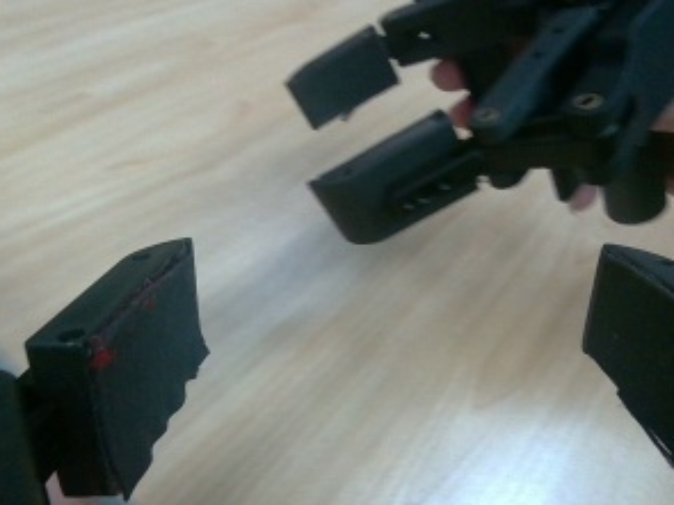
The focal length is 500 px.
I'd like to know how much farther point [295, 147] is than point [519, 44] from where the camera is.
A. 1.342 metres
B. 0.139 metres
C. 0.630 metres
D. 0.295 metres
B.
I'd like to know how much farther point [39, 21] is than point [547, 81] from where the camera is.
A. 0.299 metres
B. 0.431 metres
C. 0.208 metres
C.
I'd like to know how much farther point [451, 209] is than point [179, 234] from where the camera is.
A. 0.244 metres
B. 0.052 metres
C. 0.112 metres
B.
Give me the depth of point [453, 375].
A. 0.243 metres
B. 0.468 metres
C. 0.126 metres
A.
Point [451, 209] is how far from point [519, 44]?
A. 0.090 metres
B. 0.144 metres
B.
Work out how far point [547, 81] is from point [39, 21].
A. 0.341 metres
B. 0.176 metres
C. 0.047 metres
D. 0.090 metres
A.
